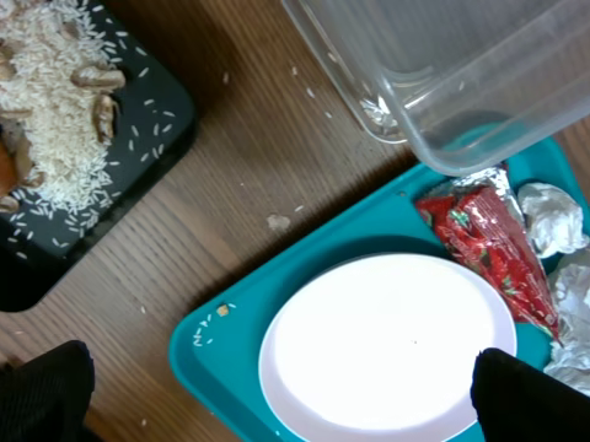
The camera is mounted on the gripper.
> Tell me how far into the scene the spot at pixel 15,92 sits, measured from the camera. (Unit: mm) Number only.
220
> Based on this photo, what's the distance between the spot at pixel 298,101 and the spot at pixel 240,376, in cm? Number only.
21.4
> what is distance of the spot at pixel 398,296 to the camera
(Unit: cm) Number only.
28.6
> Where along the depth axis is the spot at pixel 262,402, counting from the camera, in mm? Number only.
327
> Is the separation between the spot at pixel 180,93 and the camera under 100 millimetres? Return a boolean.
false
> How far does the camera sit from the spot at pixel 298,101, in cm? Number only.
24.3
